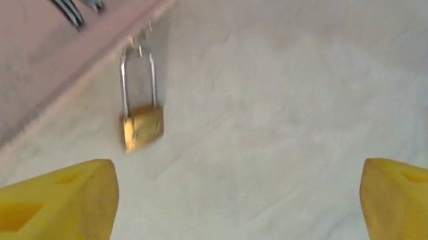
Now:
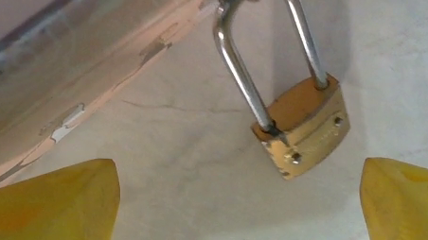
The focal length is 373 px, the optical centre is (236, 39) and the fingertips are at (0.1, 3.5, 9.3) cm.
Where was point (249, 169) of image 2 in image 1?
[103, 141]
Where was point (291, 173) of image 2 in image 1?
[129, 148]
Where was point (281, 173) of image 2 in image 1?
[124, 146]
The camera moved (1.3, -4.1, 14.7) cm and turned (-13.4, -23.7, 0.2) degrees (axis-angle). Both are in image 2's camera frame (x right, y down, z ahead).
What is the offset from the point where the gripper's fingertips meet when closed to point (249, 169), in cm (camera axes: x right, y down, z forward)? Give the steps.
Same point in image 1: (103, 141)
Lens distortion: small
With the camera's turn undone = (103, 141) rotated by (13.4, 23.7, -0.2) degrees = (265, 47)
Shift in y = 47 - 169 = -122 px
Pixels from centre = 47 - 39 = 8 px
Depth = (focal length · move down - pixels from centre · move ahead) / shift = (373 · (-4.1) - 8 · 14.7) / (-122) = (-1529.3 - 117.6) / (-122) = -1646.9 / (-122) = 13.5 cm
Right of the camera = (x - centre x) · depth / focal length = (249 - 236) · 13.5 / 373 = 0.5 cm
Down from the camera = (y - centre y) · depth / focal length = (169 - 39) · 13.5 / 373 = 4.7 cm
Offset = (right, down, depth) - fingertips = (0.5, 4.7, 13.5) - (0.1, 3.5, 9.3) = (0.4, 1.2, 4.2) cm
Between the fingers? no
